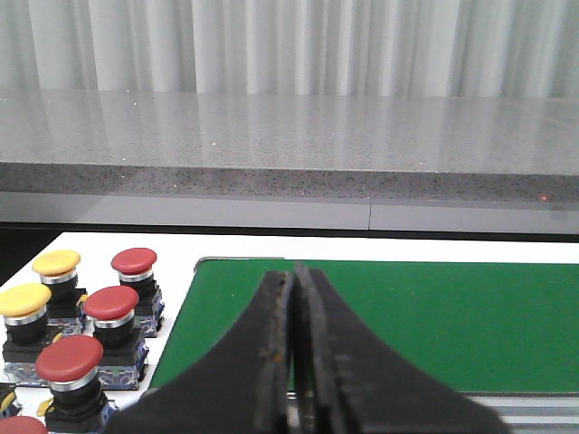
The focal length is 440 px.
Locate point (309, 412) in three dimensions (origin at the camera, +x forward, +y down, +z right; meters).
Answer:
(0.091, 0.044, 0.004)

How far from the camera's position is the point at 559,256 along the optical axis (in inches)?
21.48

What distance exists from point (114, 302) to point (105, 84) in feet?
2.88

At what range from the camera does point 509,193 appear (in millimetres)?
557

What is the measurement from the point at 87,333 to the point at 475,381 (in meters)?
0.32

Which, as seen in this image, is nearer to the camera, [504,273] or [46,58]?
[504,273]

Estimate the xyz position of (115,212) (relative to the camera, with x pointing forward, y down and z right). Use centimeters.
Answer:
(59.8, 2.1, -23.5)

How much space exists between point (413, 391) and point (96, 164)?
22.52 inches

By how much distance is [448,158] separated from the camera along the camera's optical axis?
0.60 metres

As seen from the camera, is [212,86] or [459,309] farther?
[212,86]

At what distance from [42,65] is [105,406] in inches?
39.17

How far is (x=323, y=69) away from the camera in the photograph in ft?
3.40

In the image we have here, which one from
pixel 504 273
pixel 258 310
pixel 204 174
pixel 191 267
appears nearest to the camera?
pixel 258 310

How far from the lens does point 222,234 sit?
60.6 cm

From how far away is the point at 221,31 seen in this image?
1010 millimetres

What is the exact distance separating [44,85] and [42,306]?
0.91 metres

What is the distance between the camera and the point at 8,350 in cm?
33.3

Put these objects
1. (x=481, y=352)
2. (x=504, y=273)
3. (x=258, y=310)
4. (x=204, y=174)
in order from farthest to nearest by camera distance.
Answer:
(x=204, y=174) > (x=504, y=273) > (x=481, y=352) > (x=258, y=310)

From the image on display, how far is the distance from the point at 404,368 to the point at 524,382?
9.50 inches

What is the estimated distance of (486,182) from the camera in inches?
21.72

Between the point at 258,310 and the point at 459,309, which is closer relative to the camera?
the point at 258,310

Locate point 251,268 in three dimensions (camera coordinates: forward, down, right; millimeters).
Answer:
(383, 61, -33)

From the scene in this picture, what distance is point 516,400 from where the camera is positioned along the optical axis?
257mm
